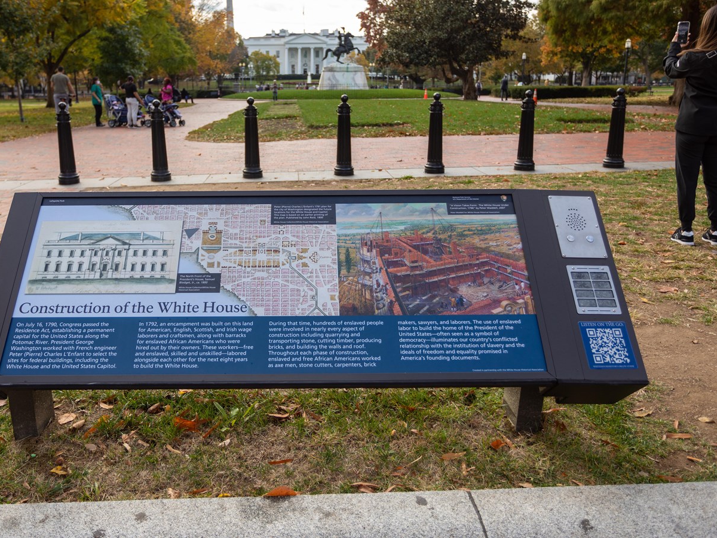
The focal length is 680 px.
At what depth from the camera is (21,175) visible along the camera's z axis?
1184cm

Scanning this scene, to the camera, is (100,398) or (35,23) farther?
(35,23)

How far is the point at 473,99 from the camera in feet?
138

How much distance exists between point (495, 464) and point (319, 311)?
1041 millimetres

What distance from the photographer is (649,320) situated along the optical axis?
4797mm

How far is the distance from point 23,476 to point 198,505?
35.7 inches

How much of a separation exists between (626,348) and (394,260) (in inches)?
40.0

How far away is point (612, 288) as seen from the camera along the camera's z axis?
298cm

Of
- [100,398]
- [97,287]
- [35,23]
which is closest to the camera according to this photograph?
[97,287]

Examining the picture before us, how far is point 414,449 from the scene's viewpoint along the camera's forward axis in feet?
10.4

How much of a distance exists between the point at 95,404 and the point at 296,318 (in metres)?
1.48

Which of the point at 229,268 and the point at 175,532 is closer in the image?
the point at 175,532

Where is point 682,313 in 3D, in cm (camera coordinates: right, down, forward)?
(226, 31, 492)

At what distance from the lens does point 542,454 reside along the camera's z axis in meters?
3.13

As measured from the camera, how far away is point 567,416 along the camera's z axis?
3.50 meters

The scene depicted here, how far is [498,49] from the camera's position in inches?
1709

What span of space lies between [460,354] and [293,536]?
97 cm

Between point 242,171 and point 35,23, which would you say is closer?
point 242,171

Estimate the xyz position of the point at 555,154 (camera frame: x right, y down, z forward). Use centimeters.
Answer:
(367, -214, 1296)

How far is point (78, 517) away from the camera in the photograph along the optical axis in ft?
8.09

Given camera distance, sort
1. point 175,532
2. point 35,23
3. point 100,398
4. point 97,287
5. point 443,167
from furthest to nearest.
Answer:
point 35,23 → point 443,167 → point 100,398 → point 97,287 → point 175,532

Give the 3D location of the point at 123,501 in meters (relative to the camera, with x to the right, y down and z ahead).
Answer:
(-0.91, 0.90, 2.57)

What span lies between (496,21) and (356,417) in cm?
4316
